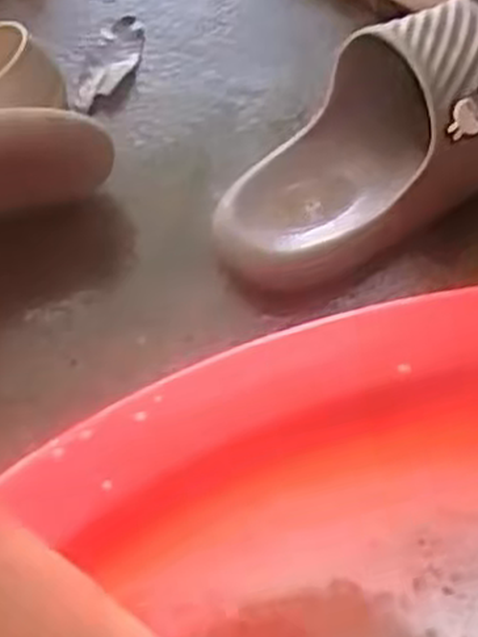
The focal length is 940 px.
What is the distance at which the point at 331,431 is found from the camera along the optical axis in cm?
37.5

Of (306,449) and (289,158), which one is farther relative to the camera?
(289,158)

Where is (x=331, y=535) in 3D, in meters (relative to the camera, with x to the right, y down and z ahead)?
(0.039, 0.092, 0.396)

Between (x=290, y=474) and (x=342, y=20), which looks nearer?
(x=290, y=474)

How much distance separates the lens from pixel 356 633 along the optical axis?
376 millimetres

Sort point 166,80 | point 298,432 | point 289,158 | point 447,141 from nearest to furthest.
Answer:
point 298,432 < point 447,141 < point 289,158 < point 166,80

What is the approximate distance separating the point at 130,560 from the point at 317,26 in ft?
1.531

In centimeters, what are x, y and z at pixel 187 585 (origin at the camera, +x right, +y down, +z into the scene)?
(-2.1, 11.0, 38.4)

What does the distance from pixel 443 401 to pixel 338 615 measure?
0.096m

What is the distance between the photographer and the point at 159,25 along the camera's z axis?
0.716 m

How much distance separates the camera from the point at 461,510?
39.5cm

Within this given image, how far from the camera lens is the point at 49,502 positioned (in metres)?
0.346

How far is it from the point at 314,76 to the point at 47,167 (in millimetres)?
211

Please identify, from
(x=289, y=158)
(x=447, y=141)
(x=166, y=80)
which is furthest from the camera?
(x=166, y=80)

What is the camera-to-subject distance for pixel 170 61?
2.289 ft

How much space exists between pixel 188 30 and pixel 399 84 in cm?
19.7

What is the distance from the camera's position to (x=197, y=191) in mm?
630

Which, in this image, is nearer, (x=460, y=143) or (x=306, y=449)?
(x=306, y=449)

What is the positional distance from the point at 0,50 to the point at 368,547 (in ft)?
1.351

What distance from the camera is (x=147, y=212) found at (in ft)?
2.116

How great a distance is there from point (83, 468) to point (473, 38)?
1.254ft

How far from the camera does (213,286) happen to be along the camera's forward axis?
60.4cm

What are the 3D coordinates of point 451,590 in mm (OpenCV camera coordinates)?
(87, 111, 381)
